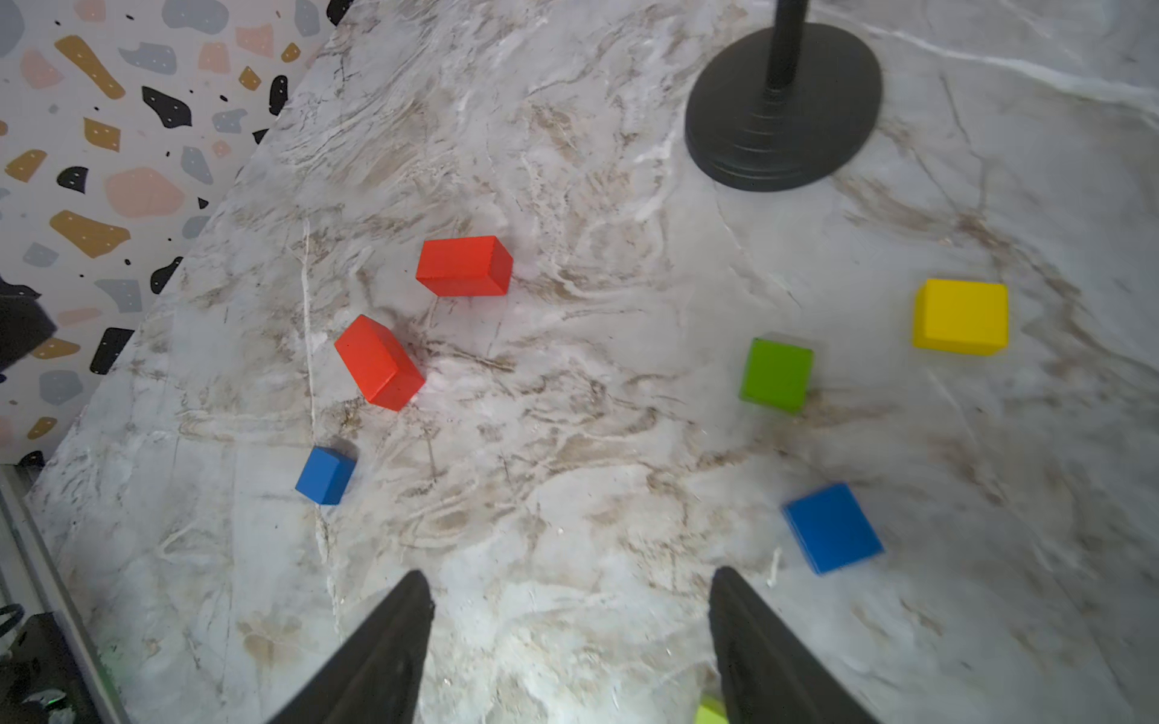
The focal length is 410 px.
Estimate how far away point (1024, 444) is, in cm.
18.1
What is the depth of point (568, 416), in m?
0.253
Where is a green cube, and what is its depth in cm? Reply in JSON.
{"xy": [776, 375], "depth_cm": 20.7}
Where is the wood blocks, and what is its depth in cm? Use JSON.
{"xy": [831, 528], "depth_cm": 18.2}
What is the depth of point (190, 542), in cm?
32.2
